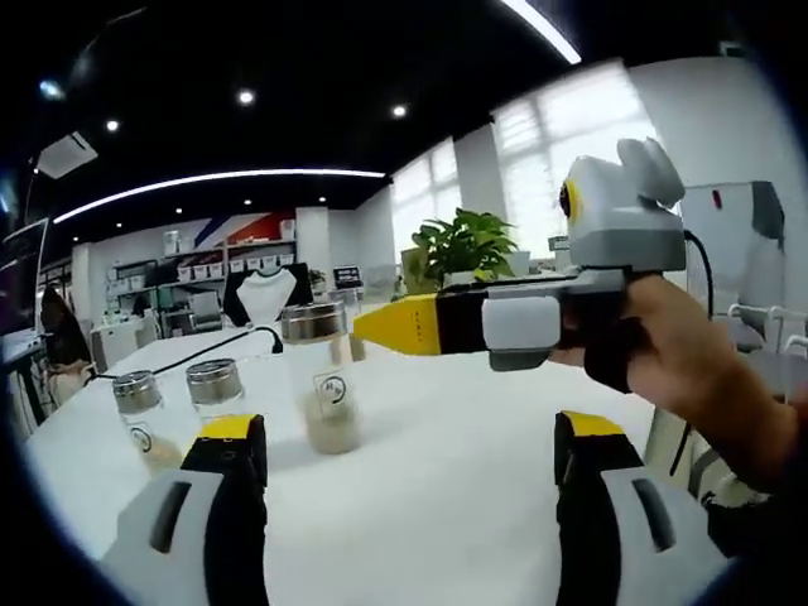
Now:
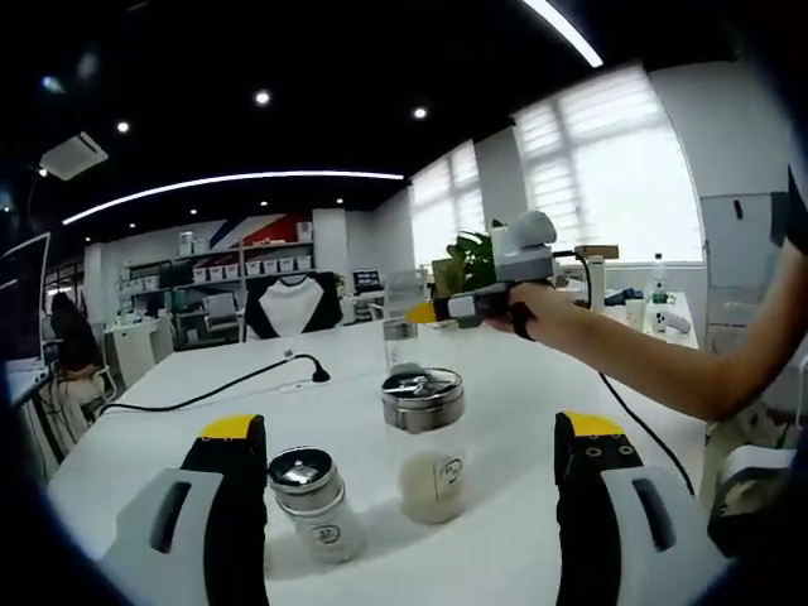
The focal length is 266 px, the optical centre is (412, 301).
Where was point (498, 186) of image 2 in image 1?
[476, 182]
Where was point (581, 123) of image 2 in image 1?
[559, 119]
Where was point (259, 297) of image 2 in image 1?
[236, 288]
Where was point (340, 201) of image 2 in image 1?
[323, 199]
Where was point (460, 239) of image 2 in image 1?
[423, 227]
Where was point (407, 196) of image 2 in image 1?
[388, 194]
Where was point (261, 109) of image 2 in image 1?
[245, 108]
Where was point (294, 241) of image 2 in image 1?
[278, 240]
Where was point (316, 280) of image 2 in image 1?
[290, 271]
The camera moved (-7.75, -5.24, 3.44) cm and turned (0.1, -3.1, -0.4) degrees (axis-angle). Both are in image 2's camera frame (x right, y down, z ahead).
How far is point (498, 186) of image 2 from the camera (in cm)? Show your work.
Match in image 1: (476, 182)
Lens distortion: too large to triangulate
Estimated depth: about 275.3 cm
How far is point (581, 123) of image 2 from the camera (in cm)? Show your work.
Match in image 1: (559, 119)
Lens distortion: too large to triangulate
Estimated depth: about 168.4 cm
